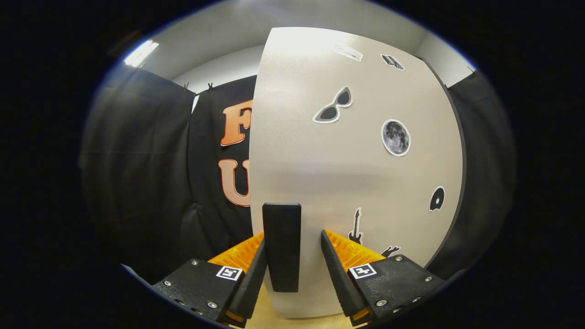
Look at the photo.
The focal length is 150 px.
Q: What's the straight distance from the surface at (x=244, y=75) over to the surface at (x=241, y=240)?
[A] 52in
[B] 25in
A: A
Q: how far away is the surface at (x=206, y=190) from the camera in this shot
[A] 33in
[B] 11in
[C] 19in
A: A
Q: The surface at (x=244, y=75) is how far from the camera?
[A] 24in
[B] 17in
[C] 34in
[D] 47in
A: C
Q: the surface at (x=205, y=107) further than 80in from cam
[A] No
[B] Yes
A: A
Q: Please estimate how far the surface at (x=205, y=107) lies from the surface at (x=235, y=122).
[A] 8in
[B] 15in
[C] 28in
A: B
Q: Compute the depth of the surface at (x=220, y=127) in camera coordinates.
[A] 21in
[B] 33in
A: B
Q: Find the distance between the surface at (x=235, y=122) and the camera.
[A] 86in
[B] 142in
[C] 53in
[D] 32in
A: D
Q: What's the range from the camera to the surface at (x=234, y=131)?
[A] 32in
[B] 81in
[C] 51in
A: A
